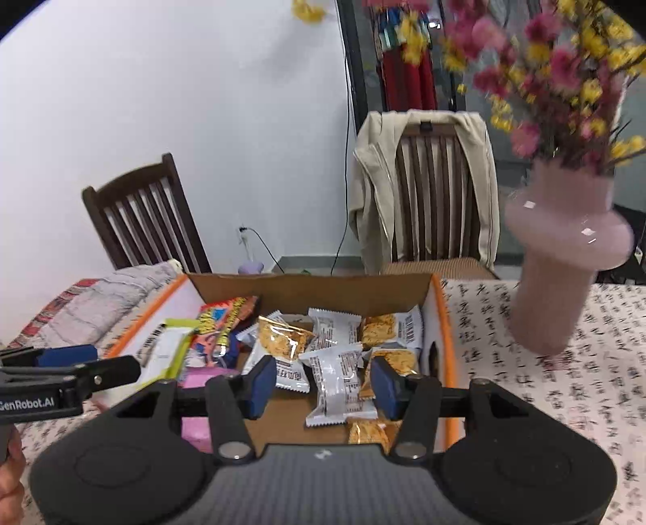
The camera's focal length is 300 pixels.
### In terms of distance from the camera, does the spot at x=477, y=293 exceed the spot at x=295, y=42? Answer yes or no.
No.

### In this photo, does the spot at x=107, y=247 lie less than 150 cm from the point the shot was taken from? Answer yes or no.
Yes.

### Please give distance of the spot at x=470, y=402 from the spot at x=91, y=191. (in centimetres) Tell me briefly.
roughly 95.6 cm

### What distance separates the spot at x=223, y=198 from the spot at x=107, y=247? (in centimetres) Tell me briefly.
About 70.3 cm apart.

### Is it the case that the spot at x=517, y=147 is closer to the camera than the spot at x=470, y=402? Answer yes or no.
No.

### At what distance from the camera does the spot at x=223, y=198 appear? (in centimetres) Answer in a sentence.
It's 132.7 cm away.

### Tell me the distance from the viewpoint to the spot at x=91, y=191. (in centimetres) Answer in a sentence.
I'd estimate 63.0 cm.

